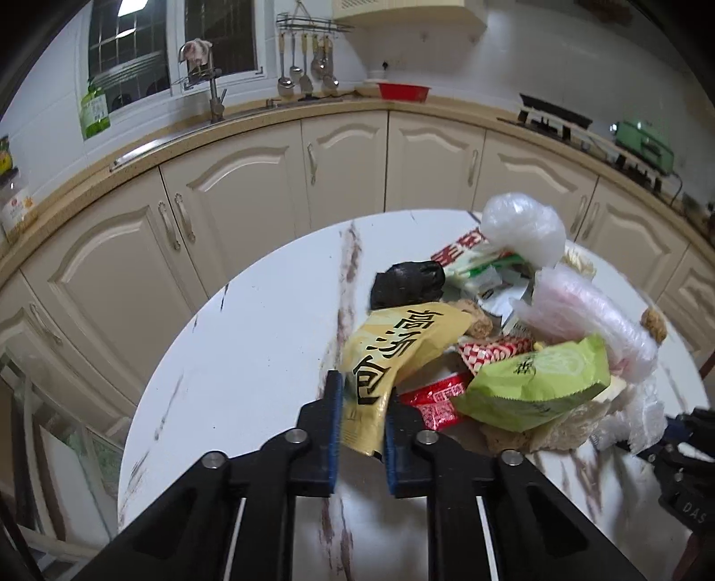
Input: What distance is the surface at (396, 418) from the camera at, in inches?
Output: 3.7 inches.
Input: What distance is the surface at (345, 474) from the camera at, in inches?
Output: 5.5 inches.
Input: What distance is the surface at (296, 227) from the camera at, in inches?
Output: 36.2 inches.
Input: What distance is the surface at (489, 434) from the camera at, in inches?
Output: 5.7 inches.
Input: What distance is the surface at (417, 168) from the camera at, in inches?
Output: 40.7 inches.
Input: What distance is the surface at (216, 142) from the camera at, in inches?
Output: 21.7 inches.
